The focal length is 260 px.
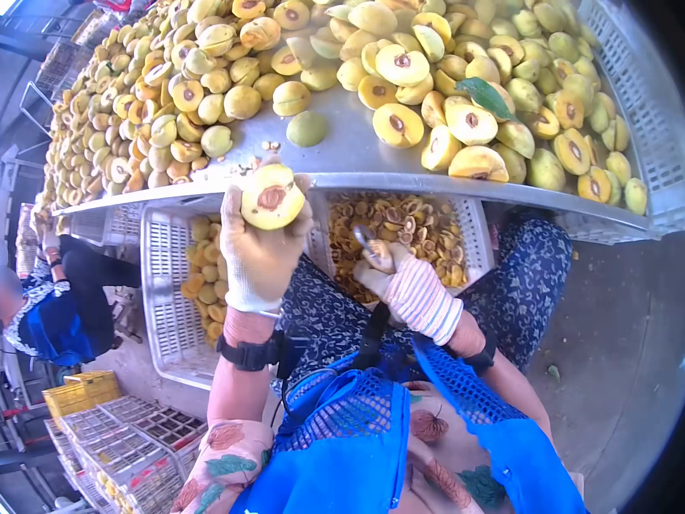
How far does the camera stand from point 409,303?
26.1cm

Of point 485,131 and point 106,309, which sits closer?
point 485,131

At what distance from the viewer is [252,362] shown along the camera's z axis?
0.857 feet

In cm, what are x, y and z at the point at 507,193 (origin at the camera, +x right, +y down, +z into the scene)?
(20.5, -7.5, 27.0)

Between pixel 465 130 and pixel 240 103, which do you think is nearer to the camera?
pixel 465 130

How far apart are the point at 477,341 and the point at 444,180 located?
18.6 cm

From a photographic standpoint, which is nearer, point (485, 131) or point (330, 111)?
point (485, 131)

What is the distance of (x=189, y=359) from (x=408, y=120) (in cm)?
87.9

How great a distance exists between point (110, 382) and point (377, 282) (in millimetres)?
1678

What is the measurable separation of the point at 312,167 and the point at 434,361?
316mm

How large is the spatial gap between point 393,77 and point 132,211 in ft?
3.55

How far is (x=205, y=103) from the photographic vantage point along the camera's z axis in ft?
1.23

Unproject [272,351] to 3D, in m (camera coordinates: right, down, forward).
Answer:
(-0.081, 0.112, 0.290)

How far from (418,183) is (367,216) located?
1.166 feet

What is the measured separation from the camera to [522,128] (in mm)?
255

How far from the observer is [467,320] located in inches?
10.45

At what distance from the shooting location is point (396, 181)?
0.988ft

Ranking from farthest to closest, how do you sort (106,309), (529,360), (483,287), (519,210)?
(106,309) > (529,360) > (519,210) > (483,287)

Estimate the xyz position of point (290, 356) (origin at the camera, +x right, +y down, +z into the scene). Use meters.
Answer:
(-0.060, 0.122, 0.300)

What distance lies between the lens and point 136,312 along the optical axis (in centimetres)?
100.6

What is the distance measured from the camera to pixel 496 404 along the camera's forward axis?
0.599 feet

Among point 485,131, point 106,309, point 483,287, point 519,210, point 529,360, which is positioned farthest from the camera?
point 106,309

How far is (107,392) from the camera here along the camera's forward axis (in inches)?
35.12
